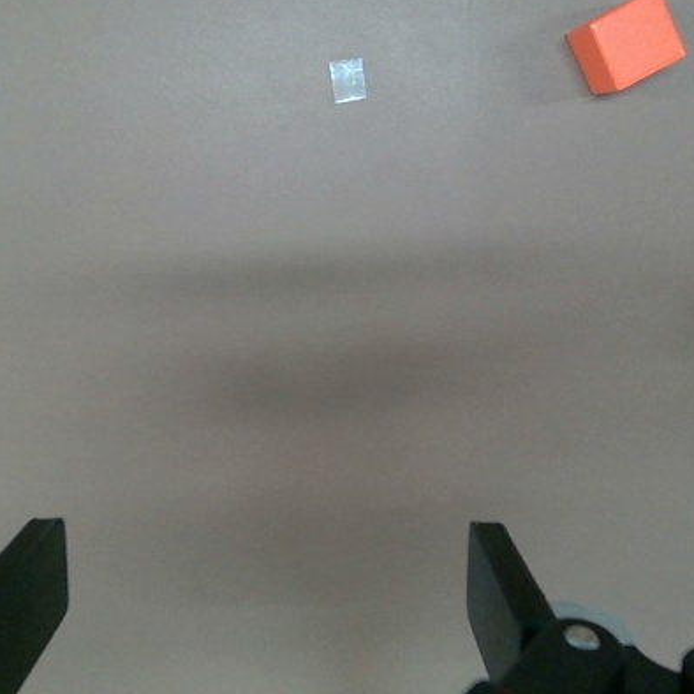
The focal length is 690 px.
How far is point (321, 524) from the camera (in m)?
0.58
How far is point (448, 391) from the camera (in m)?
0.55
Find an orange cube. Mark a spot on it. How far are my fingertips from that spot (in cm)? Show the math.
Where the fingertips would meet: at (269, 536), depth ≈ 16.4 cm
Orange cube: at (633, 41), depth ≈ 45.1 cm
Ahead = object depth - fingertip depth = 45.1 - 16.4 = 28.7 cm
Right of the fingertips ≈ 22.4 cm
Down from the fingertips ≈ -22.0 cm
Total distance = √(ahead² + right² + down²) = √(28.7² + 22.4² + (-22.0)²) = 42.5 cm
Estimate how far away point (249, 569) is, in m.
0.59
